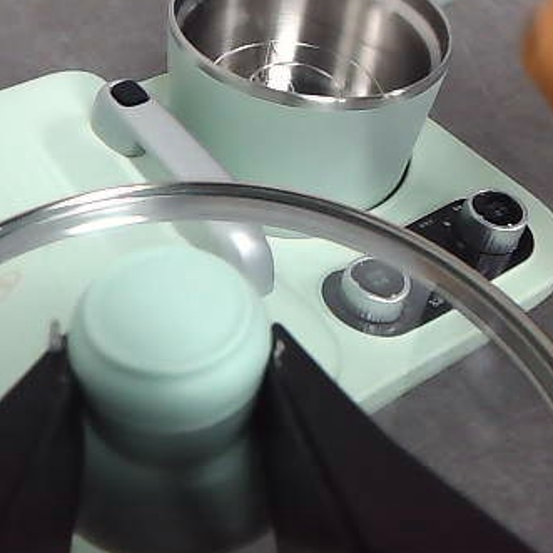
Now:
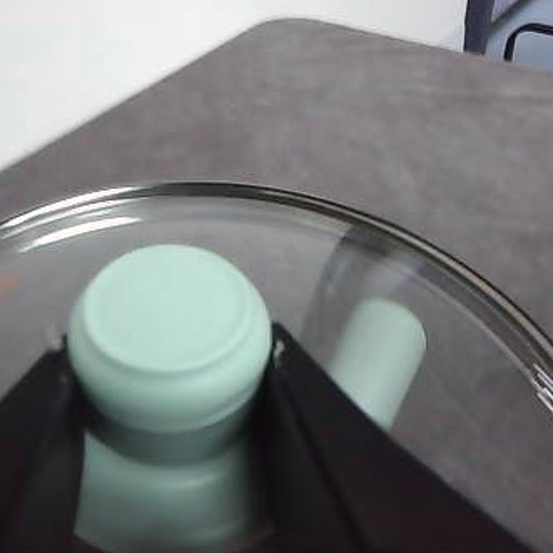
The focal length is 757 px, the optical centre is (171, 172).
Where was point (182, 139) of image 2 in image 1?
out of view
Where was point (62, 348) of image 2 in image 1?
on the gripper
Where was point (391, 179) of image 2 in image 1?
out of view
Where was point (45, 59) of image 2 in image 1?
out of view
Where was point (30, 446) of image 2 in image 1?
on the gripper
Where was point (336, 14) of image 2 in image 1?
out of view
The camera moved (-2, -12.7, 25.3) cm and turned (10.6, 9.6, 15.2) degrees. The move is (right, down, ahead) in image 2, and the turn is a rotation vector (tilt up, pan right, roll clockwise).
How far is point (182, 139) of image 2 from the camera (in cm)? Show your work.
Match in image 1: out of view, so can't triangulate
Depth ~ 65.6 cm
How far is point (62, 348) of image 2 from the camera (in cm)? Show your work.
Match in image 1: it moves with the camera, so can't triangulate
Depth ~ 11.3 cm
